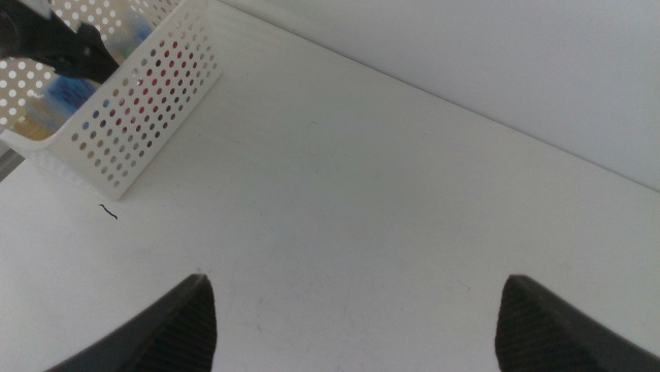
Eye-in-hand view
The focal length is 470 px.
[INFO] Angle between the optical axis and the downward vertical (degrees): 29
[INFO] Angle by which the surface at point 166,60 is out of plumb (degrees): 4
